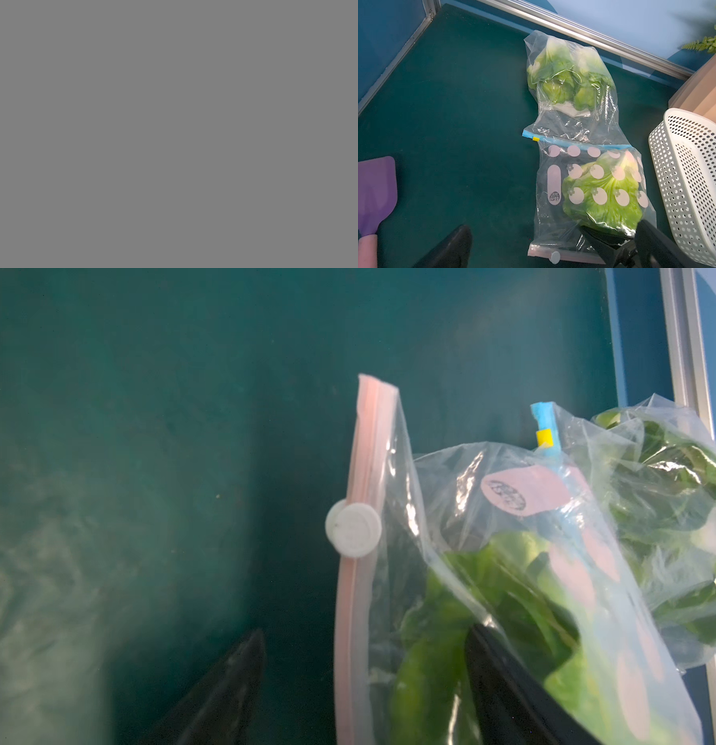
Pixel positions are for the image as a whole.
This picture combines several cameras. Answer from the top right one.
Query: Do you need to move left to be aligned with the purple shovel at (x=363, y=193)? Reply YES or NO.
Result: YES
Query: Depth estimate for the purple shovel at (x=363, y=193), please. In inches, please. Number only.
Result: 9.3
